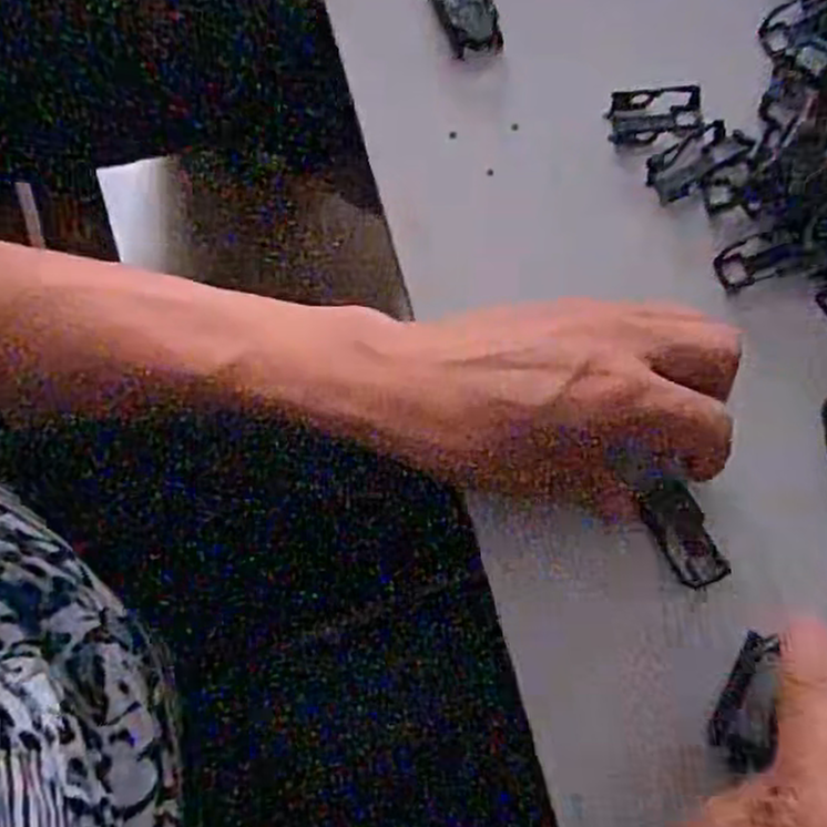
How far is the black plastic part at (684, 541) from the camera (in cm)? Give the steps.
Endpoints: (654, 481), (714, 585)
Real size ≈ 4.6 cm
Size in the image = √((714 - 654)² + (585 - 481)²) = 120 px
Focal length ≈ 850 px
Depth = focal length × real size / size in the image = 850 × 4.6 / 120 = 32.6 cm
